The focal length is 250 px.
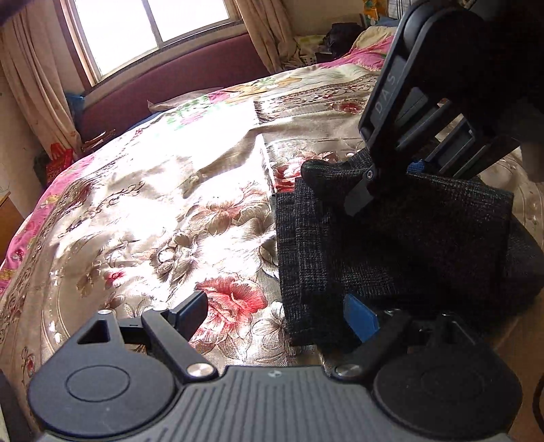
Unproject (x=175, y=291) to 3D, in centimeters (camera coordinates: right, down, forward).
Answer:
(-9.0, 5.0, 21.5)

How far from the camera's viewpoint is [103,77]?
4.775 feet

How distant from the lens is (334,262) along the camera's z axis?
0.528 ft

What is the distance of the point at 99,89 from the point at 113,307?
7.003 ft

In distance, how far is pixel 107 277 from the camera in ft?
0.793

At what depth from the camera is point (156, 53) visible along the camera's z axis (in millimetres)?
1418

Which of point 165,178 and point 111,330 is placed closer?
point 111,330

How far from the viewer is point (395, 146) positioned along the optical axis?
100mm

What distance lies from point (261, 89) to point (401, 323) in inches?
33.13

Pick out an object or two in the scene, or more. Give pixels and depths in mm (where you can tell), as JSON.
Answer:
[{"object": "floral bedspread", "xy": [153, 211], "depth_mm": 342}, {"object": "dark pants", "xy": [390, 245]}]

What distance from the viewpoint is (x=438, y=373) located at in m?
0.050

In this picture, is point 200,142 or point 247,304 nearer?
point 247,304

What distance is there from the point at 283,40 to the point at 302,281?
2.035 meters

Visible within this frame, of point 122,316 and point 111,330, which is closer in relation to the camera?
point 111,330

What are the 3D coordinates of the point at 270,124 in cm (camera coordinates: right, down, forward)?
(-0.7, -20.3, 42.8)

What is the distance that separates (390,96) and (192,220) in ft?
0.874

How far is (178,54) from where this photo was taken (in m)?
1.470

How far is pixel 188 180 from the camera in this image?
378 millimetres
